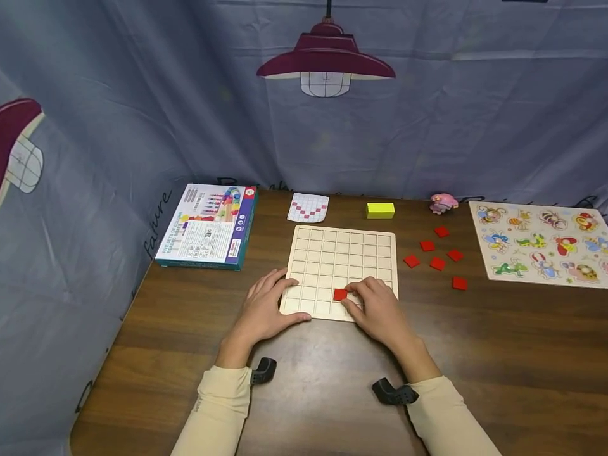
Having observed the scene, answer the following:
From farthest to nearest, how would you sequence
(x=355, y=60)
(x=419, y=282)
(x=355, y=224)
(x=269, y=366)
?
(x=355, y=224), (x=419, y=282), (x=269, y=366), (x=355, y=60)

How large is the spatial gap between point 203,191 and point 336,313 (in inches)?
16.86

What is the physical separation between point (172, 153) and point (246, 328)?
17.49 inches

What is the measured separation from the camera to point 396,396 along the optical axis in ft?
1.489

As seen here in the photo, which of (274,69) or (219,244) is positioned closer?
(274,69)

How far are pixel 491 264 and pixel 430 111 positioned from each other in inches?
14.51

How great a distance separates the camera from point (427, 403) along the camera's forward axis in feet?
1.367

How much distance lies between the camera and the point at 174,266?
0.627 metres

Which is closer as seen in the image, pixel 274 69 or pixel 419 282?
pixel 274 69

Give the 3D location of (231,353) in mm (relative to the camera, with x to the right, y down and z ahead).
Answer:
(-113, 217, 466)

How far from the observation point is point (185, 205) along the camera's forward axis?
679 millimetres

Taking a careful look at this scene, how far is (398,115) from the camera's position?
0.508 meters

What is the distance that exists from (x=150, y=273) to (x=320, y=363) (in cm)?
39.4

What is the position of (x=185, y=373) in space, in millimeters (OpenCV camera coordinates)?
(-200, 273, 509)

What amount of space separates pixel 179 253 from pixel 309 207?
307mm

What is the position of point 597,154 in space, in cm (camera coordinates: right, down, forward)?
(57.5, -16.0, 56.5)

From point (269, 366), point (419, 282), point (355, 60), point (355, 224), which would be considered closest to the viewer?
point (355, 60)

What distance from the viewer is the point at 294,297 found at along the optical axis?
0.581 m

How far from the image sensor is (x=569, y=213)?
682 mm

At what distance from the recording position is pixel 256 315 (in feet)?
1.657

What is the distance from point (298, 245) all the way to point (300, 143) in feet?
0.771

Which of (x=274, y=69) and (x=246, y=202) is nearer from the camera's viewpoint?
(x=274, y=69)

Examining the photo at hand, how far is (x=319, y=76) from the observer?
0.458 metres
